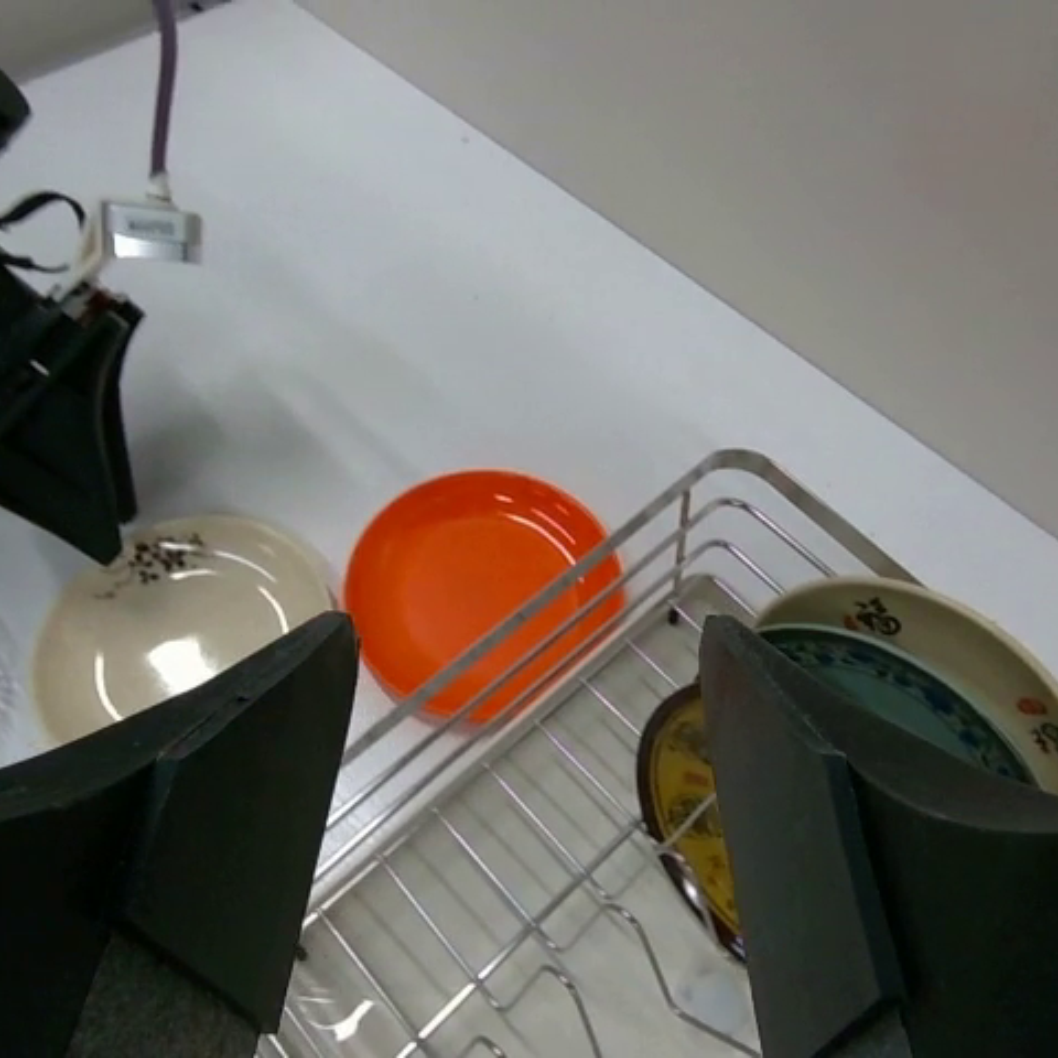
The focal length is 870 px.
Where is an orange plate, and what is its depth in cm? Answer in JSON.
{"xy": [468, 541], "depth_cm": 49.6}
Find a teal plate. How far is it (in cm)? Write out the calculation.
Pixel: (860, 666)
Endpoints: (778, 626), (1013, 747)
Apparent span = sqrt((1013 - 778)^2 + (747 - 626)^2) = 264 px
Real span ≈ 8.5 cm
Depth = focal length * real span / apparent span = 870 * 8.5 / 264 = 28.0 cm
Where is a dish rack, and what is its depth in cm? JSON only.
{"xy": [499, 913], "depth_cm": 38.5}
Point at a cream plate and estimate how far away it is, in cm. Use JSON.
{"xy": [203, 589], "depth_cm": 47.5}
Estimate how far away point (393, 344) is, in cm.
57.8
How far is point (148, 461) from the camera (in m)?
0.518
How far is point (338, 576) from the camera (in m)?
0.486
